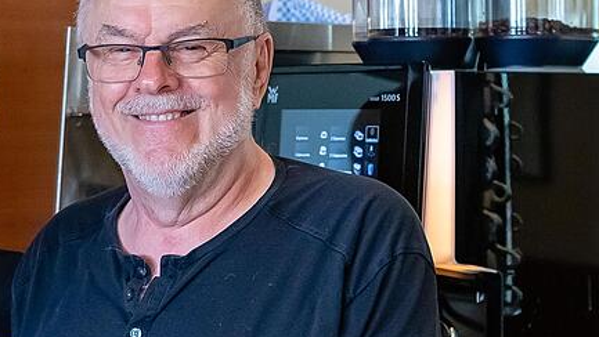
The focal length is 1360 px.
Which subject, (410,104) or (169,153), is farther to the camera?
(410,104)

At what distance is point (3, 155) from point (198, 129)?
51.0 inches

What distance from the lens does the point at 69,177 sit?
8.09 feet

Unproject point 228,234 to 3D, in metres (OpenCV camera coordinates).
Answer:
(-0.08, 0.07, 1.48)

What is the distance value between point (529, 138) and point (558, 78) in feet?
0.35

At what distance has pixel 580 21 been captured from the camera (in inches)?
86.0

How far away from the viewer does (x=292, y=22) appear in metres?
2.42

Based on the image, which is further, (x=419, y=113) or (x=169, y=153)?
(x=419, y=113)

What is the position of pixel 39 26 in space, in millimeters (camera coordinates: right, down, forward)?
(-523, -286, 2726)

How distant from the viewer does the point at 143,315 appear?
57.3 inches

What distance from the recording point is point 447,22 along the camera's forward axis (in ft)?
6.96

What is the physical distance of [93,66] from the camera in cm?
153

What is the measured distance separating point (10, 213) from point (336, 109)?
1039 mm

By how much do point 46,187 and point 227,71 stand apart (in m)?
1.35

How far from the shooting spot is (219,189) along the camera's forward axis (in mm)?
1509

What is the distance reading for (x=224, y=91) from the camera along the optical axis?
4.94 ft

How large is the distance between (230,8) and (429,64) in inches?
21.1

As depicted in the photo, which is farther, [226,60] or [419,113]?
[419,113]

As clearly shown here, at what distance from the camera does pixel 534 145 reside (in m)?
2.00

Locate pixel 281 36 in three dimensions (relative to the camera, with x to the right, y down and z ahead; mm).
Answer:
(-31, -228, 2361)

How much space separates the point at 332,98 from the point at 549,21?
418 mm
